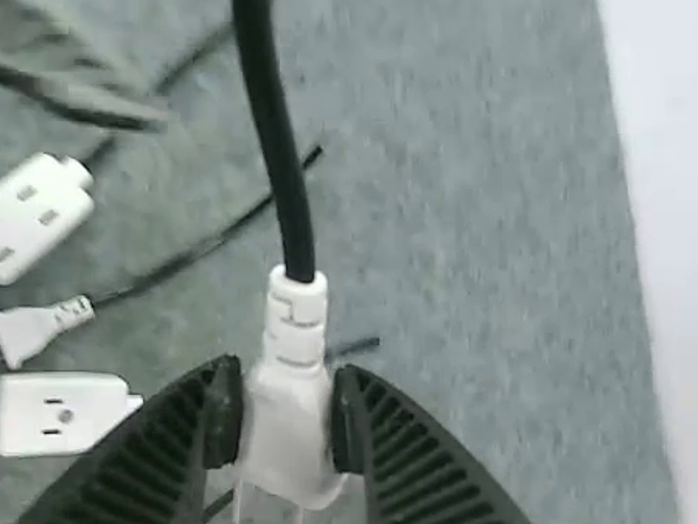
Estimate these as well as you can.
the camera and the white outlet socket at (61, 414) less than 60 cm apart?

Yes.

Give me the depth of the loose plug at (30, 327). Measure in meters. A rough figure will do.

Approximately 0.28 m.

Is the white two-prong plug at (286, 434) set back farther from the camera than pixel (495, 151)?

No.

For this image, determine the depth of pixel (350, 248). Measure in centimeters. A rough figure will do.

Approximately 35 cm.

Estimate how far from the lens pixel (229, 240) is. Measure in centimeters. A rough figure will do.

Approximately 32 cm.

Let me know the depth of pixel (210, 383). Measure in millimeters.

Approximately 120 mm.

